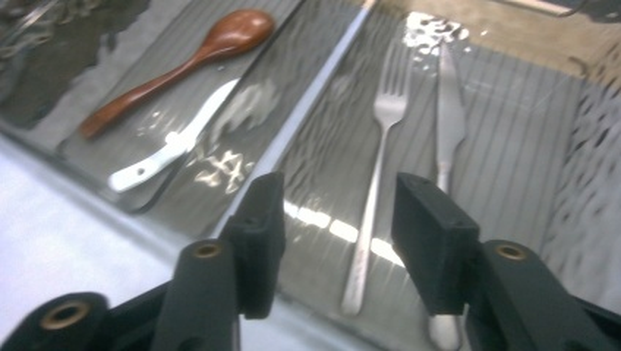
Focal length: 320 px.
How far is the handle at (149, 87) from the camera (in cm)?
24.6
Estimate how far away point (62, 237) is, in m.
0.224
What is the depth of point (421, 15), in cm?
27.5
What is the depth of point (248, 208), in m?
0.082
